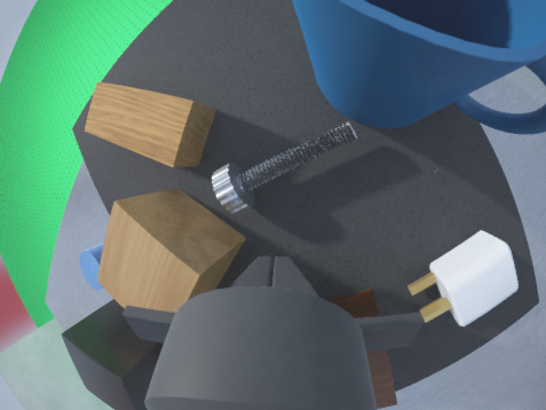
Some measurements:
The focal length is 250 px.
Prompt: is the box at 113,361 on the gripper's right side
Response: no

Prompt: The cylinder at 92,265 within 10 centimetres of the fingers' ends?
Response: no

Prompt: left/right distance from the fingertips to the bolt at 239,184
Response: left: 2 centimetres

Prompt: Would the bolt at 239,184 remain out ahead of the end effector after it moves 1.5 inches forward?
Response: no

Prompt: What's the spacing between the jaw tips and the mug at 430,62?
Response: 12 centimetres

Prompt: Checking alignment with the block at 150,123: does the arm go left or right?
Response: left

